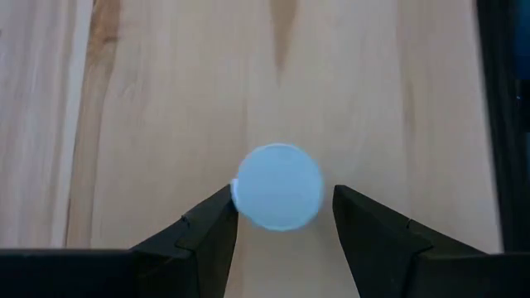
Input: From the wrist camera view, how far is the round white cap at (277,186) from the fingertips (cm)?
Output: About 3.6 centimeters from the round white cap at (277,186).
